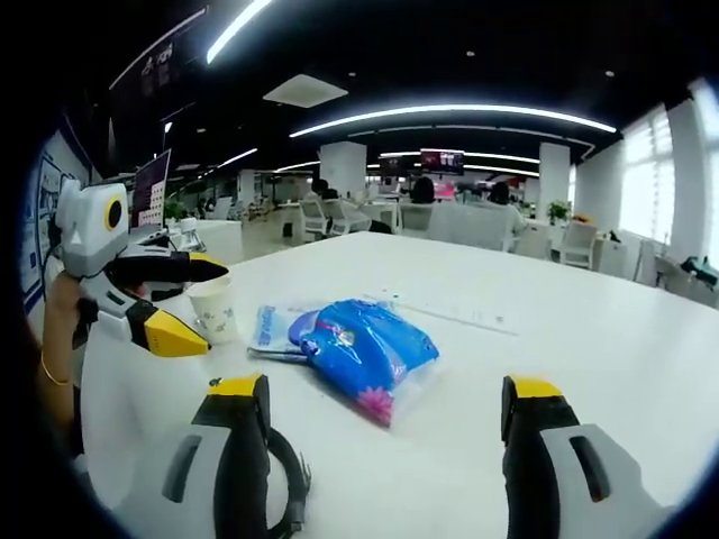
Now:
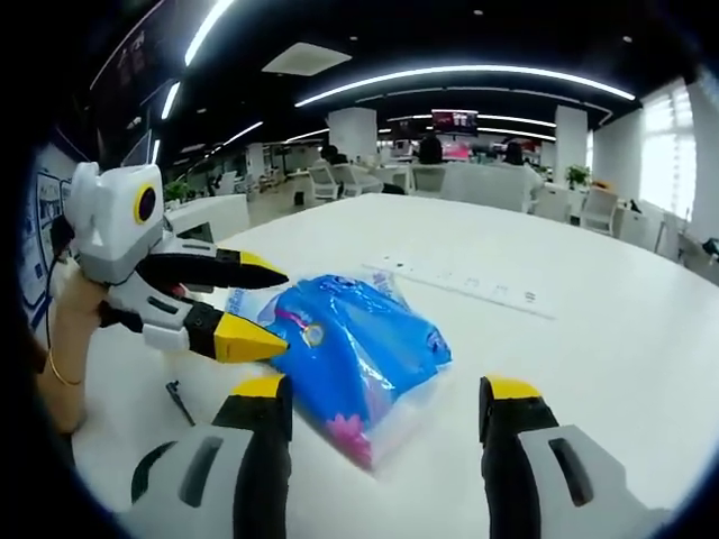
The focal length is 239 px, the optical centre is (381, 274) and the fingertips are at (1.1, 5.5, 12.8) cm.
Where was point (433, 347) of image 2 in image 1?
[426, 348]
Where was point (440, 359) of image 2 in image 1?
[432, 355]
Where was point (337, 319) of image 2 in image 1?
[366, 327]
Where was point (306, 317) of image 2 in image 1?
[340, 326]
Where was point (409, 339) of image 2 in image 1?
[413, 339]
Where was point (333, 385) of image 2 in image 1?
[364, 369]
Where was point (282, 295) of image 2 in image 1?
[321, 312]
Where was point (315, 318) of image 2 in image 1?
[347, 327]
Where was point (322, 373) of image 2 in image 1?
[355, 362]
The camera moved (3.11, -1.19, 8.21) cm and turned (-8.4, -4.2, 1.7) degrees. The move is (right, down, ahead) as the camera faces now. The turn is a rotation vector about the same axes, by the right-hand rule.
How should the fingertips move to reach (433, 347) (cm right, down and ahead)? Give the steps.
In image 1: (426, 348)
Lens distortion: small
Corrected for the turn = (426, 348) rotated by (8.4, 4.2, -1.7) degrees = (444, 310)
Shift in y = 310 - 347 = -37 px
Pixels from centre = 310 - 274 = 36 px
Depth = (focal length * move down - pixels from centre * move ahead) / shift = (239 * (-1.19) - 36 * 8.21) / (-37) = (-284.41 - 295.56) / (-37) = -579.97 / (-37) = 15.7 cm
Right of the camera ~ 3.6 cm
Down from the camera ~ 5.0 cm
From the fingertips = (right, down, depth) - fingertips = (3.6, 5.0, 15.7) - (1.1, 5.5, 12.8) = (2.5, -0.5, 2.9) cm
Is that point where the fingertips would close? no
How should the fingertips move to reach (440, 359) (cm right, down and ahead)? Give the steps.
In image 1: (432, 355)
Lens distortion: small
Corrected for the turn = (432, 355) rotated by (8.4, 4.2, -1.7) degrees = (450, 317)
Shift in y = 317 - 359 = -42 px
Pixels from centre = 317 - 274 = 43 px
Depth = (focal length * move down - pixels from centre * move ahead) / shift = (239 * (-1.19) - 43 * 8.21) / (-42) = (-284.41 - 353.03) / (-42) = -637.44 / (-42) = 15.2 cm
Right of the camera ~ 4.1 cm
Down from the camera ~ 5.8 cm
From the fingertips = (right, down, depth) - fingertips = (4.1, 5.8, 15.2) - (1.1, 5.5, 12.8) = (3.0, 0.3, 2.4) cm
Is that point where the fingertips would close? no
